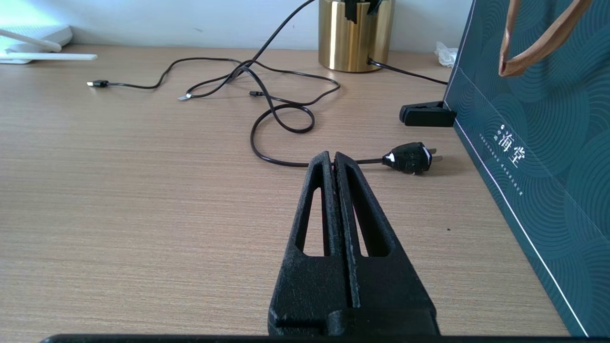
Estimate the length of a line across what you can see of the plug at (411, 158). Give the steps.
Actual size ≈ 3.1 cm
Endpoints: (408, 143), (415, 174)
Apparent size = √((415 - 408)² + (174 - 143)²) = 32 px
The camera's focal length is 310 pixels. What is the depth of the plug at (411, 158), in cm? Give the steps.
Distance from the camera = focal length × actual size / apparent size = 310 × 3.1 / 32 = 30.0 cm
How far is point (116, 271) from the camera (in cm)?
21.7
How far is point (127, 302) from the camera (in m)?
0.20
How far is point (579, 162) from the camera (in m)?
0.19
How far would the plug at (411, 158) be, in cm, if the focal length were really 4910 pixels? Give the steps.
Distance from the camera = focal length × actual size / apparent size = 4910 × 3.1 / 32 = 475.7 cm
